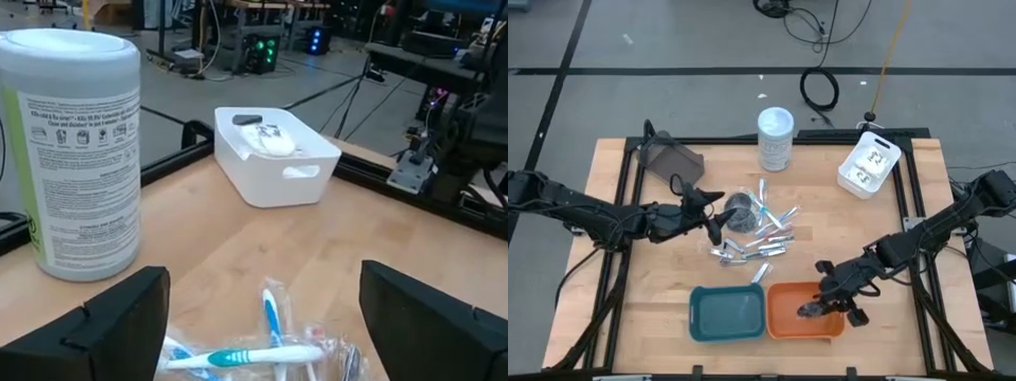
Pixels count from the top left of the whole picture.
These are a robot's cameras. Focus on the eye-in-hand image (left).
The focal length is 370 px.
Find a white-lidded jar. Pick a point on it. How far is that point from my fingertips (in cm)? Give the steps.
Where the fingertips would meet: pixel (263, 272), depth: about 11.0 cm
White-lidded jar: pixel (79, 153), depth: about 28.7 cm
Forward = object depth - fingertip depth = 28.7 - 11.0 = 17.7 cm
Right of the fingertips: about -12.7 cm
Down from the fingertips: about -6.1 cm
Distance = sqrt(forward^2 + right^2 + down^2) = sqrt(17.7^2 + (-12.7)^2 + (-6.1)^2) = 22.6 cm
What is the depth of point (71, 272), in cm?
35.1
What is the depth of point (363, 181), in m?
0.62
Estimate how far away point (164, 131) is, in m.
2.89
